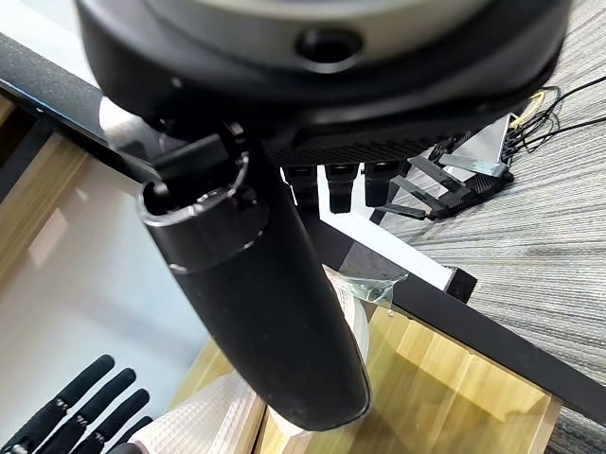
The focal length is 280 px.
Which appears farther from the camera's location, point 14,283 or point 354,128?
point 14,283

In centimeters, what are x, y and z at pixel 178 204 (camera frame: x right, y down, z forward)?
(-2.7, -0.6, 6.2)

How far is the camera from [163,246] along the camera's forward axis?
5.8cm

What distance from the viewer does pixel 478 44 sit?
4.1 cm

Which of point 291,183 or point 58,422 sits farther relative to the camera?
point 58,422

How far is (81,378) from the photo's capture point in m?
0.25

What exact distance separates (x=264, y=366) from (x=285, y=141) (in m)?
0.06

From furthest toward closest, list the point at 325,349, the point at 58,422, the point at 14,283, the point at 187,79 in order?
the point at 14,283 → the point at 58,422 → the point at 325,349 → the point at 187,79

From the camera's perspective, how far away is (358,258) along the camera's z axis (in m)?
0.18

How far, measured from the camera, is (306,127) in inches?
2.08

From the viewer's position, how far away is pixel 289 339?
0.07m

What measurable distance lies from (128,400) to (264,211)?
0.30 meters

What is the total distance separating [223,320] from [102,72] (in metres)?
0.05

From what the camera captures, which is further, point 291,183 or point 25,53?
point 25,53

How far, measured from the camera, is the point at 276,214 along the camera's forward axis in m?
0.06

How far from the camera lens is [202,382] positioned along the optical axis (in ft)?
1.26

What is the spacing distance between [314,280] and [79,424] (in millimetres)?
286

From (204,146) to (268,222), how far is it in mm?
20

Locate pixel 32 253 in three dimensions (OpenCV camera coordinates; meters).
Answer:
(-0.353, 0.027, 0.374)

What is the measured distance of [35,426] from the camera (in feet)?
0.70

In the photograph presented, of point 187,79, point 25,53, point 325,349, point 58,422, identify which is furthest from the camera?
point 58,422

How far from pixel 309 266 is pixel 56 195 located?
0.43 m

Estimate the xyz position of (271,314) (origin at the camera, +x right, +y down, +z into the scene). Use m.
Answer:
(-0.008, 0.020, 0.069)
